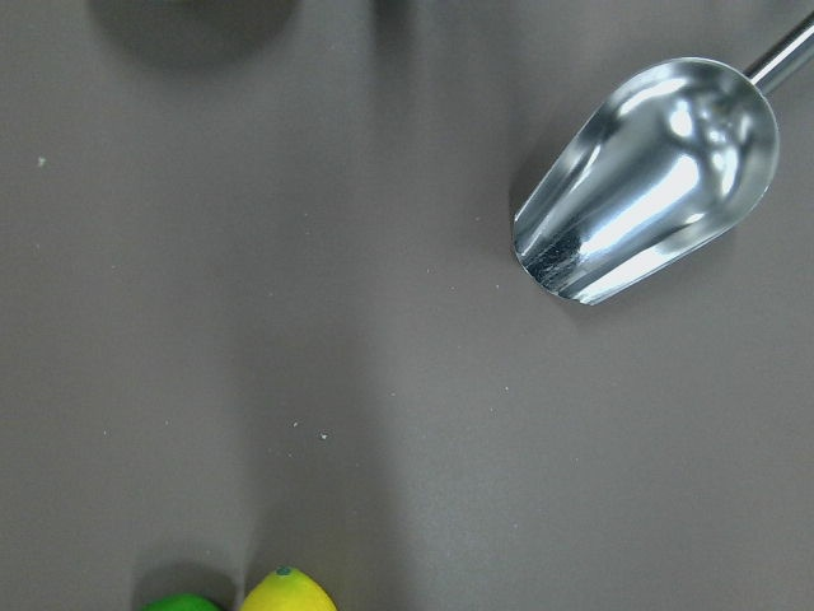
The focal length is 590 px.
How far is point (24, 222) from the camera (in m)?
0.370
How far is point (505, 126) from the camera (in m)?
0.352
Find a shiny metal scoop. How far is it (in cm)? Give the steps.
Location: (650, 177)
Edge pixels: (632, 76), (720, 235)
Apparent size = √((720 - 632)² + (235 - 76)²) = 182 px
Actual size ≈ 10.1 cm
Distance = focal length × actual size / apparent size = 590 × 10.1 / 182 = 32.7 cm
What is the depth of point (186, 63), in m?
0.360
